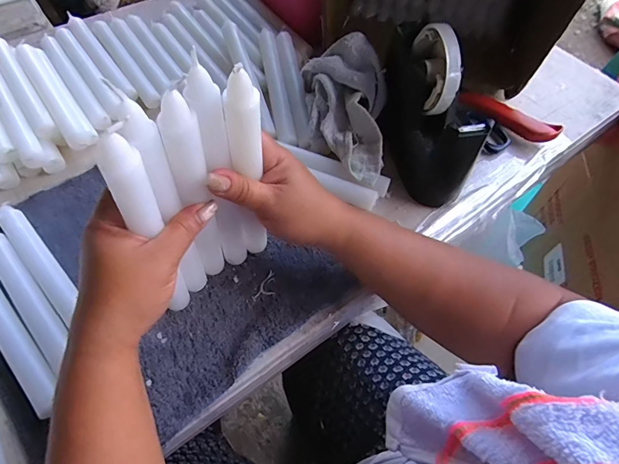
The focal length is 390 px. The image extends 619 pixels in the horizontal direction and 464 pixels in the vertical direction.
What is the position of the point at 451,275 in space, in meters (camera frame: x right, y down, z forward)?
(0.112, 0.034, 0.310)

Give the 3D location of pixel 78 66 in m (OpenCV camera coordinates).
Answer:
(-0.303, -0.217, 0.501)

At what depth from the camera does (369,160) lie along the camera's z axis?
0.421 m

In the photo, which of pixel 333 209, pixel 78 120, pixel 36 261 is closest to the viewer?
pixel 333 209

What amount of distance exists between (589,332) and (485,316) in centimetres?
6.4

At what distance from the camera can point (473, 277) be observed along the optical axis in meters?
0.316

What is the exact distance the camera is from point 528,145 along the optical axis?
490 mm

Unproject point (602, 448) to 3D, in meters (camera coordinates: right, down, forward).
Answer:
(0.120, 0.089, 0.162)

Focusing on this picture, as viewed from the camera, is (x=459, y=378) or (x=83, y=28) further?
(x=83, y=28)

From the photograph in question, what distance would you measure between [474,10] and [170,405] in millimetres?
626

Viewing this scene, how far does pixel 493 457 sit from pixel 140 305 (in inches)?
8.40

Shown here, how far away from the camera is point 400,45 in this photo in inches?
16.83

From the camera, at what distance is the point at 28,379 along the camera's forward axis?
293mm

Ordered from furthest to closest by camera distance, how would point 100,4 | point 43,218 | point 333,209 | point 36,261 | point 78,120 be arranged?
point 100,4 → point 78,120 → point 43,218 → point 36,261 → point 333,209

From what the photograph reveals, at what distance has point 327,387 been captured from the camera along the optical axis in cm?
49.0

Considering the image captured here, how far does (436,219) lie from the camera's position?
1.373ft

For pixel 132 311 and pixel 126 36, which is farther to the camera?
pixel 126 36

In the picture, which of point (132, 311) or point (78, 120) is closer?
point (132, 311)

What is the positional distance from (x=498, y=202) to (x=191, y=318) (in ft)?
1.158

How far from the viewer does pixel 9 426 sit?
29.3 centimetres

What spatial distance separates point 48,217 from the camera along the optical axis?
0.392m

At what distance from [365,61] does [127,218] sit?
1.060 feet

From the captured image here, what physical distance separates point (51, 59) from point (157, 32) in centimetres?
14.3
